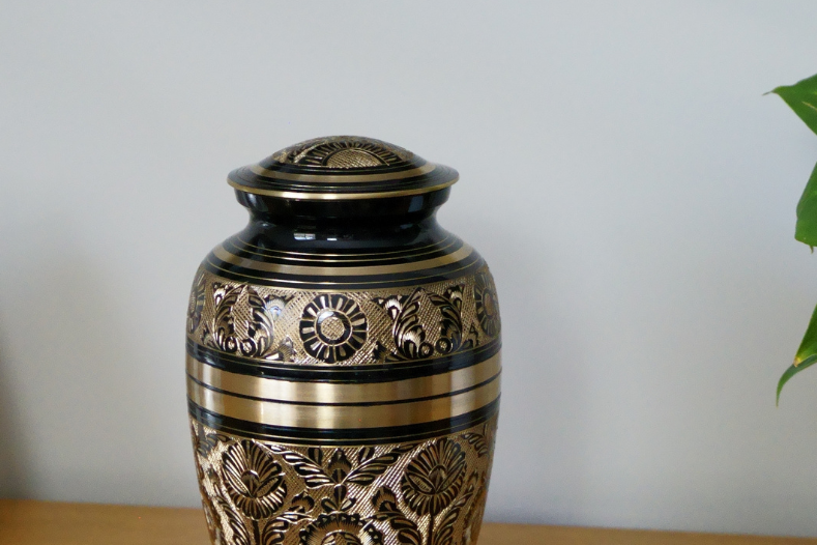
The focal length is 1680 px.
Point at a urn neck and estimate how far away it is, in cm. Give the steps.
Position in the image: (345, 221)
Edge pixels: (250, 223), (436, 221)
Size in pixels = √((436 - 250)² + (223 - 221)²) = 186 px
Real size ≈ 8.8 cm
Depth = focal length × real size / size in pixels = 1680 × 8.8 / 186 = 79.5 cm
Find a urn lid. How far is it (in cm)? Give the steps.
Position in the image: (343, 171)
Edge pixels: (230, 173), (458, 173)
Size in pixels = 458 - 230 = 228 px
Real size ≈ 10.7 cm
Depth = focal length × real size / size in pixels = 1680 × 10.7 / 228 = 78.8 cm
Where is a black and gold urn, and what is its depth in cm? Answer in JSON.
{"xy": [343, 408], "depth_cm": 77.7}
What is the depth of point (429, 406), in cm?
78.9
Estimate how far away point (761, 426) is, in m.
1.03
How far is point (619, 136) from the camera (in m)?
0.99
